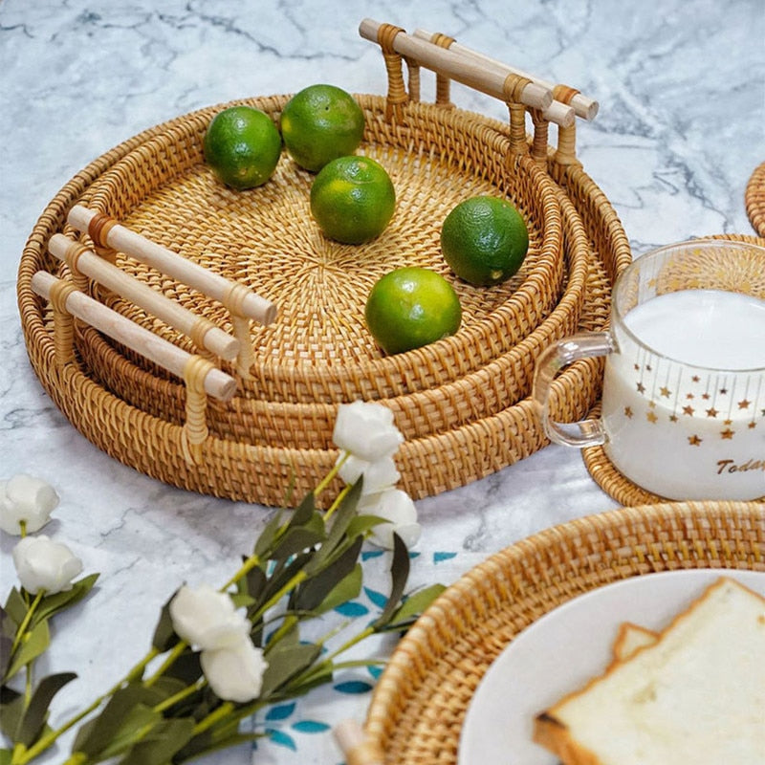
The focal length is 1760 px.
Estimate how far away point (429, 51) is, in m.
0.95
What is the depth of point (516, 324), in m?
0.84
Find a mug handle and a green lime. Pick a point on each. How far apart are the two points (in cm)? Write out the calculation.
Mug handle: pixel (548, 375), depth ≈ 79.0 cm
Green lime: pixel (411, 309), depth ≈ 82.5 cm
Difference across the image ≈ 6.8 cm
Depth difference = 82.5 - 79.0 = 3.5 cm
Straight-line distance = sqrt(difference across the image^2 + depth difference^2) = sqrt(6.8^2 + 3.5^2) = 7.6 cm
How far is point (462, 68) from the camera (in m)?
0.93
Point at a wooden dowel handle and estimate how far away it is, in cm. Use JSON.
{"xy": [176, 266], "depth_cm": 79.7}
